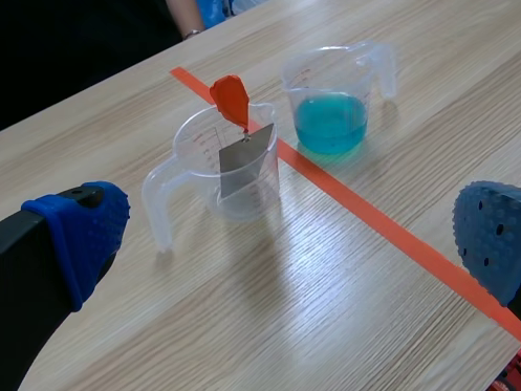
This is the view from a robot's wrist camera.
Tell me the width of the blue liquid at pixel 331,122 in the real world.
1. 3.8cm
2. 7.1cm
2
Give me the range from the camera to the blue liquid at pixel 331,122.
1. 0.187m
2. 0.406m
2
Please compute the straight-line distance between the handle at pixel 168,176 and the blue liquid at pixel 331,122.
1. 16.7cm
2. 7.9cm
1
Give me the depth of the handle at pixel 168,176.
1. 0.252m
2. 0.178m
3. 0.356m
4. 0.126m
3
